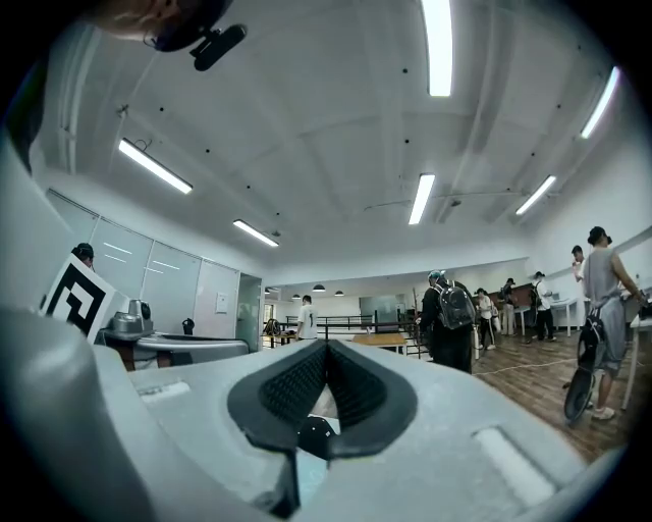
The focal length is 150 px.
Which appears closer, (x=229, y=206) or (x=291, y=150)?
(x=291, y=150)

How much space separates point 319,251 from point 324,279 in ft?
2.784

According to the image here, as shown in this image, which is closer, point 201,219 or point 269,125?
point 269,125

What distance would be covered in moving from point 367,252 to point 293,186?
240.1 cm

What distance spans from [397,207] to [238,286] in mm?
4440

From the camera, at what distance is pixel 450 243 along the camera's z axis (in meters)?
3.289

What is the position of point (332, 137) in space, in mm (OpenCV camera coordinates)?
(51, -1829, 1898)

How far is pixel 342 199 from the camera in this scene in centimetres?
321.2

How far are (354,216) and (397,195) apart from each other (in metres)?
1.201

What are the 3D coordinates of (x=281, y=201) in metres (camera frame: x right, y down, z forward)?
(-1.067, -1.347, 3.235)

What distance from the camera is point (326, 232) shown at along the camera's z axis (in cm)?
444.8

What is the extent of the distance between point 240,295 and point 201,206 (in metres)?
2.512

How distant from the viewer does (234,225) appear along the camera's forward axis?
3648 mm

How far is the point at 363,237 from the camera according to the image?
4087mm

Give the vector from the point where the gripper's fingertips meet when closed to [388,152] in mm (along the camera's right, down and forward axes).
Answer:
(967, -1812, 1977)

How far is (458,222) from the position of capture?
330.9cm

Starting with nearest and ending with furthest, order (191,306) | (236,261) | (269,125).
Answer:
(269,125) → (191,306) → (236,261)

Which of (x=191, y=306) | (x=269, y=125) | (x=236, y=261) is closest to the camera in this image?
(x=269, y=125)

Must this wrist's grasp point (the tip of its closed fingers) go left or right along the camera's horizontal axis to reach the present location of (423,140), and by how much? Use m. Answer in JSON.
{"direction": "right", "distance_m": 1.446}

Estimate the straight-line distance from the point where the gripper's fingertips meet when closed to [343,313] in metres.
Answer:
5.999

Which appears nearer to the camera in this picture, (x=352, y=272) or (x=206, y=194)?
(x=206, y=194)

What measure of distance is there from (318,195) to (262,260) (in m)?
2.720

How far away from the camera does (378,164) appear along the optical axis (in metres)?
2.333

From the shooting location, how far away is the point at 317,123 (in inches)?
66.89

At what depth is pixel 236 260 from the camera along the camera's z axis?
365.4 centimetres

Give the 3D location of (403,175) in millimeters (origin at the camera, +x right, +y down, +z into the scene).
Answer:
(1406, -1607, 2503)

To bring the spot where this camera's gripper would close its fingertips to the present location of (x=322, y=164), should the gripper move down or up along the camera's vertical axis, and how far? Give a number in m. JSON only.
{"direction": "up", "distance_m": 1.715}
